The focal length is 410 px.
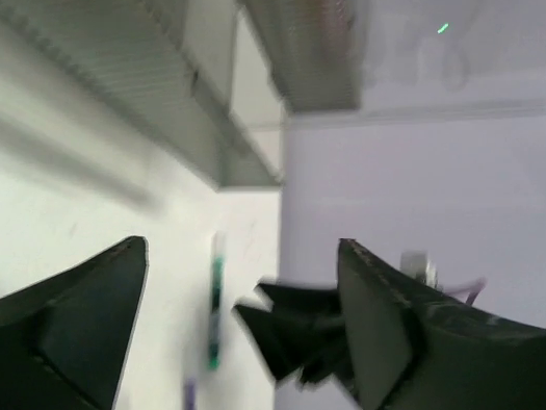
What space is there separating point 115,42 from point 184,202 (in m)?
0.225

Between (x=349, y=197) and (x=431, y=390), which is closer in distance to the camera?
(x=431, y=390)

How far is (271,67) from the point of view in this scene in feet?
0.802

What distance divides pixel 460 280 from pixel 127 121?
0.610 metres

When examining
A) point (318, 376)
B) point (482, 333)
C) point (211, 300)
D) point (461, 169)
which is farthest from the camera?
point (461, 169)

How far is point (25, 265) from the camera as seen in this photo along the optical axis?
201 mm

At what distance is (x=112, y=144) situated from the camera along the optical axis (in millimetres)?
272

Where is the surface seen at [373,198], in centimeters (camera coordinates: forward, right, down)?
(75.6, 18.4, -1.2)

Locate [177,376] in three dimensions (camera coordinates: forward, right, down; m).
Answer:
(0.357, -0.085, 0.151)

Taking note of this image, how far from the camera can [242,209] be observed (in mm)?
542

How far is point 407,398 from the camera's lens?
8.2cm

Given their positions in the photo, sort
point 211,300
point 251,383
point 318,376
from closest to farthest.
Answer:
point 318,376 < point 211,300 < point 251,383

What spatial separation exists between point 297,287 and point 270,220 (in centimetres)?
27.2

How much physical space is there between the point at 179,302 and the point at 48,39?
255 mm

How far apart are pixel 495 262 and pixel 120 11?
0.706 metres

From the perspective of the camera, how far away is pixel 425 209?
730 mm

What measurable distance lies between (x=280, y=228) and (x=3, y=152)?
24.33 inches

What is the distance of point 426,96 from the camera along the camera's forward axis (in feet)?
2.535

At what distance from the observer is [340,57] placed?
235 mm

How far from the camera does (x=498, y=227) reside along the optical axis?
0.696 m

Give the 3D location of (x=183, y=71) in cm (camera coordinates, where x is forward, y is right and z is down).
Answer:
(17.6, -3.9, -5.9)

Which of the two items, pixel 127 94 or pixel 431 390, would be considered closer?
pixel 431 390

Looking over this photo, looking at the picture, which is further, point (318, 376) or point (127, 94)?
point (318, 376)
